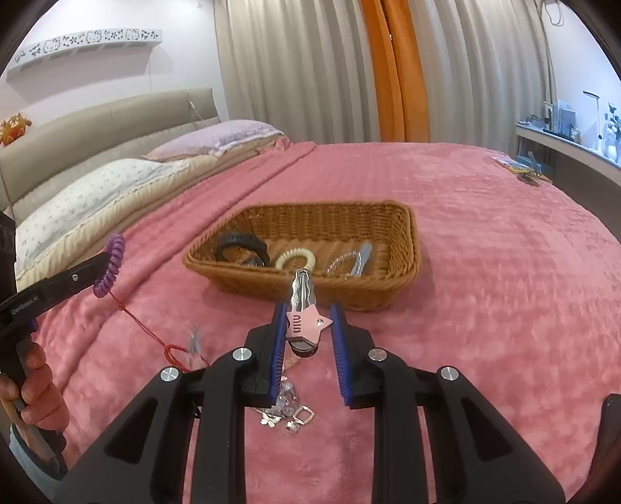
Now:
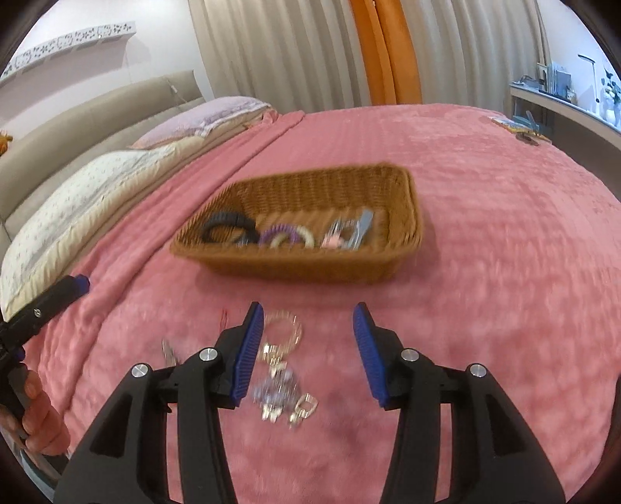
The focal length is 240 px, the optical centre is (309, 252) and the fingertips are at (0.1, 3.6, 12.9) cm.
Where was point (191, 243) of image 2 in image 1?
[203, 258]
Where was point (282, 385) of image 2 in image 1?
[282, 396]
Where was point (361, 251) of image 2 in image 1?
[363, 279]
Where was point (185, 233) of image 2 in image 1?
[198, 248]
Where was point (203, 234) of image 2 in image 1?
[216, 251]
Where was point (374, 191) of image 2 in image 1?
[377, 227]
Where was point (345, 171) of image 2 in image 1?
[352, 206]
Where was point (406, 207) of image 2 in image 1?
[406, 242]
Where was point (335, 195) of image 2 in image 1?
[341, 228]
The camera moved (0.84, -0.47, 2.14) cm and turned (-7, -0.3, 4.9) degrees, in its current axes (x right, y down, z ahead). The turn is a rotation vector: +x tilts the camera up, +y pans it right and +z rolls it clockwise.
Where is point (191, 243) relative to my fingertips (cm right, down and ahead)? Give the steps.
Same point in image 1: (203, 258)
Lens distortion: too large to triangulate
Depth by eye ≈ 28.7 cm
Right of the camera ≈ -15.4 cm
Down from the camera ≈ -1.2 cm
From the fingertips = (right, down, depth) - fingertips = (-15.4, -1.2, 28.7) - (0.1, 3.6, 12.9) = (-15.5, -4.8, 15.8) cm
Is that point where the fingertips would close? no
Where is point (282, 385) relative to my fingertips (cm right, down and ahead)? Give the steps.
Same point in image 1: (282, 396)
Lens distortion: too large to triangulate
Depth by eye ≈ 16.1 cm
Right of the camera ≈ -2.1 cm
Down from the camera ≈ 10.1 cm
From the fingertips = (right, down, depth) - fingertips = (-2.1, 10.1, 16.1) - (0.1, 3.6, 12.9) = (-2.2, 6.5, 3.2) cm
Is that point where the fingertips would close? no
